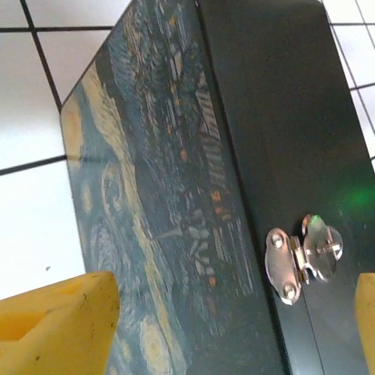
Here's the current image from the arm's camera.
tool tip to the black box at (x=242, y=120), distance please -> 5.6 cm
